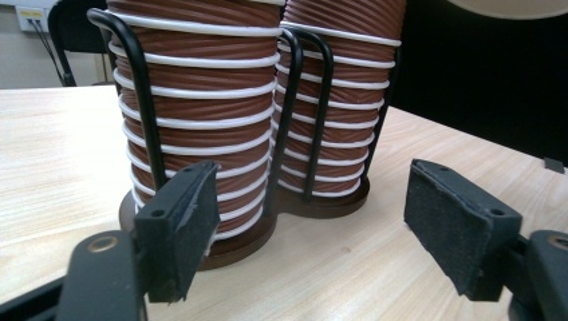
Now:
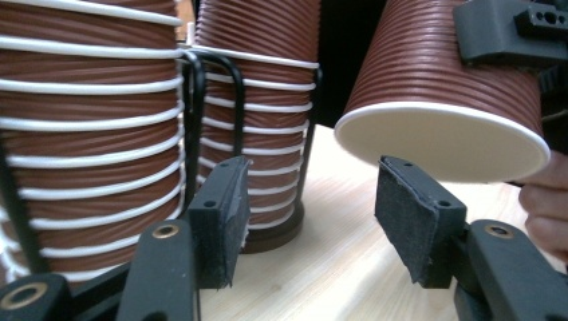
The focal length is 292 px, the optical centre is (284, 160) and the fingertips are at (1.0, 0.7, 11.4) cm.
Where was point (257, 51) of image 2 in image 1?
[346, 28]
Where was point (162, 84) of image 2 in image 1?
[268, 60]
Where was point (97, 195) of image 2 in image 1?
[211, 154]
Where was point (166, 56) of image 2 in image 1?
[273, 34]
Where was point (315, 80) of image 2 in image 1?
[395, 59]
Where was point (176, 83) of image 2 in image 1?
[276, 59]
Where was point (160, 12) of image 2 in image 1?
out of view
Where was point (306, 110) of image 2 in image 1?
[384, 87]
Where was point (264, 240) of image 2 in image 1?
[334, 207]
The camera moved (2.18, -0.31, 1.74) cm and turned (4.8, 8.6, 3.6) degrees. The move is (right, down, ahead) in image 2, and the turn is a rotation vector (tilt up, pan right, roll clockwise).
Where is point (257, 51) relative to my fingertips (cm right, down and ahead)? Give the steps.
Match in image 1: (346, 28)
Lens distortion: small
Without the rotation = (346, 28) rotated by (-4.8, -8.6, -3.6) degrees = (293, 56)
Shift in x = 293 − 257 = 36 px
Pixels from centre = 293 − 284 = 9 px
Depth = (focal length × move right − pixels from centre × move ahead) / shift = (292 × 2.18 − 9 × 1.74) / 36 = (636.56 − 15.66) / 36 = 620.9 / 36 = 17.2 cm
Right of the camera = (x − centre x) × depth / focal length = (257 − 284) × 17.2 / 292 = -1.6 cm
Down from the camera = (y − centre y) × depth / focal length = (51 − 160) × 17.2 / 292 = -6.4 cm
From the fingertips = (right, down, depth) − fingertips = (-1.6, -6.4, 17.2) − (1.0, 0.7, 11.4) = (-2.6, -7.1, 5.8) cm
Between the fingers? no
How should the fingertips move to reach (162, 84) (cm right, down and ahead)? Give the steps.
Match in image 1: (268, 60)
Lens distortion: small
Without the rotation = (268, 60) rotated by (-4.8, -8.6, -3.6) degrees = (219, 87)
Shift in x = 219 − 162 = 57 px
Pixels from centre = 219 − 284 = -65 px
Depth = (focal length × move right − pixels from centre × move ahead) / shift = (292 × 2.18 − (-65) × 1.74) / 57 = (636.56 − (-113.1)) / 57 = 749.66 / 57 = 13.2 cm
Right of the camera = (x − centre x) × depth / focal length = (162 − 284) × 13.2 / 292 = -5.5 cm
Down from the camera = (y − centre y) × depth / focal length = (84 − 160) × 13.2 / 292 = -3.4 cm
From the fingertips = (right, down, depth) − fingertips = (-5.5, -3.4, 13.2) − (1.0, 0.7, 11.4) = (-6.5, -4.1, 1.8) cm
Between the fingers? no
